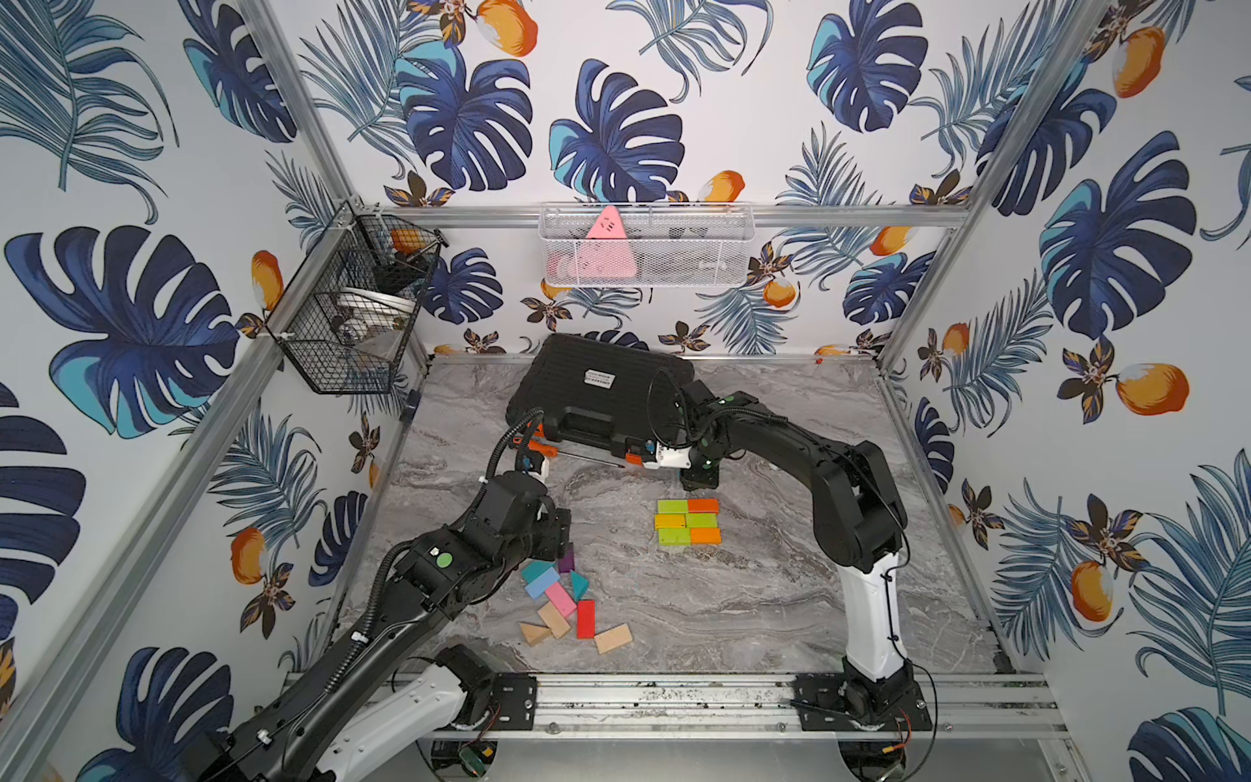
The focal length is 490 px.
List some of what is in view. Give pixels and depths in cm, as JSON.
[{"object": "natural wood triangle block", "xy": [533, 633], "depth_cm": 81.1}, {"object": "pink block", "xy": [561, 598], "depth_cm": 85.7}, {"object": "natural wood rectangular block", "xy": [606, 640], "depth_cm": 81.5}, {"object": "black wire basket", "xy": [346, 321], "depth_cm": 84.6}, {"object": "small teal block", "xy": [580, 586], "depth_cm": 86.1}, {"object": "red block", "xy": [586, 608], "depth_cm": 86.1}]
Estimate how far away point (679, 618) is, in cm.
84.6
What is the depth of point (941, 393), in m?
1.057
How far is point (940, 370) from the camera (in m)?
1.062
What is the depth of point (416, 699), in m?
0.588
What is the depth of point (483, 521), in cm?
54.6
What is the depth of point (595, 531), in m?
0.951
